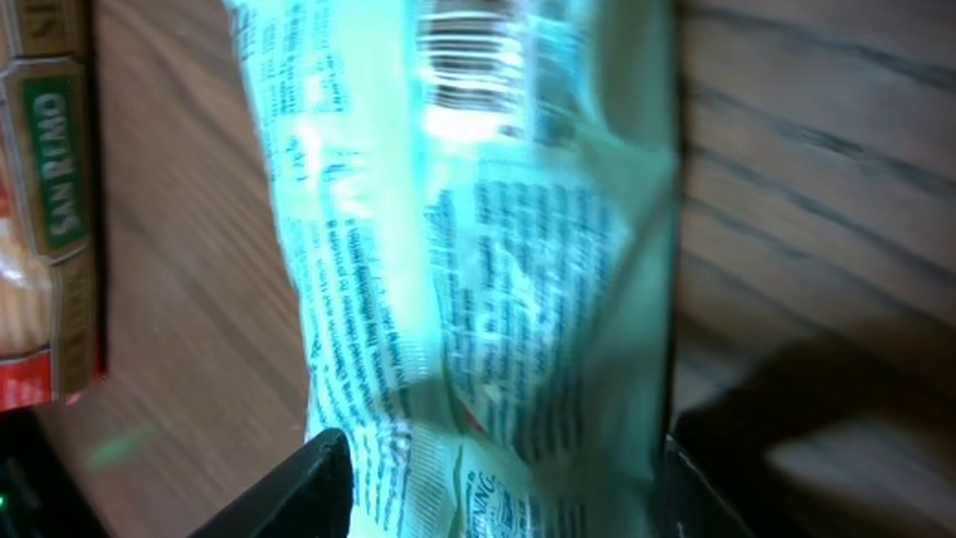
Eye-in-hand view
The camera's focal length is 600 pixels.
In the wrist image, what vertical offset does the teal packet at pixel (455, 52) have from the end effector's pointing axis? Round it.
up 6 centimeters
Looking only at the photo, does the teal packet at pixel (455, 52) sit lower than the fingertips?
no
